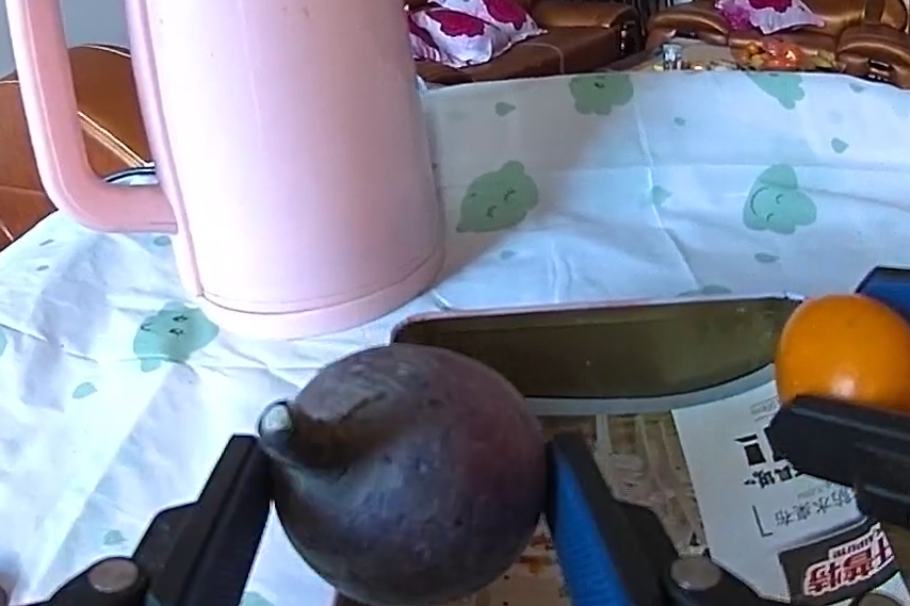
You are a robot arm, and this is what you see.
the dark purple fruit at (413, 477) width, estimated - 2 inches
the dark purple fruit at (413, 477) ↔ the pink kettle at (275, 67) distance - 8 inches
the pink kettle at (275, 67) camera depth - 10 inches
